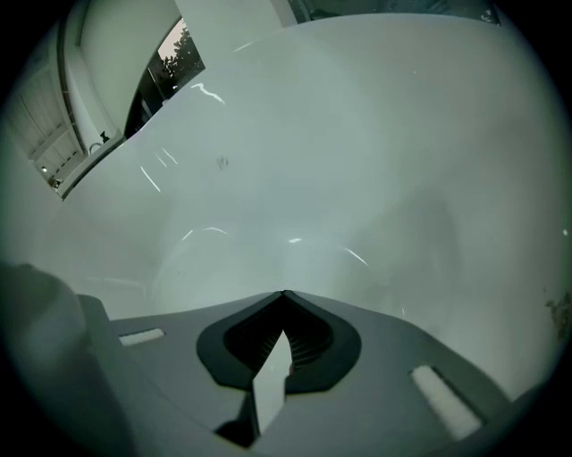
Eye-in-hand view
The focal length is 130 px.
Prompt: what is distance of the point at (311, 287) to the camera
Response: approximately 29 centimetres

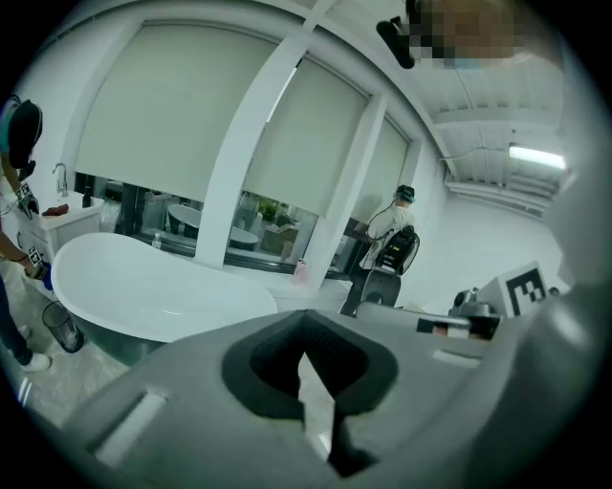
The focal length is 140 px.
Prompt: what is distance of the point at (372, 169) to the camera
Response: approximately 142 centimetres

